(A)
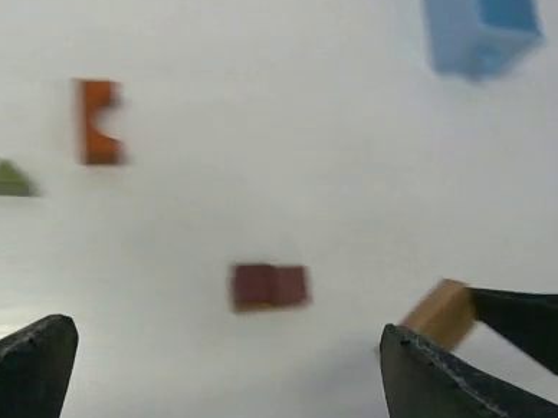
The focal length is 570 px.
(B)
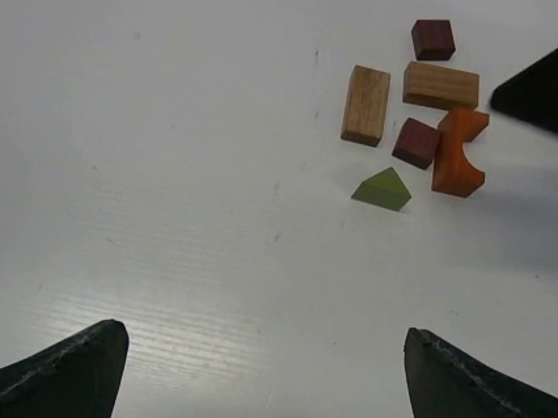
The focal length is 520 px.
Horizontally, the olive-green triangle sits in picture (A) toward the left.
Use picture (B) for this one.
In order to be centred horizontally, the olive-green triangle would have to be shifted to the left.
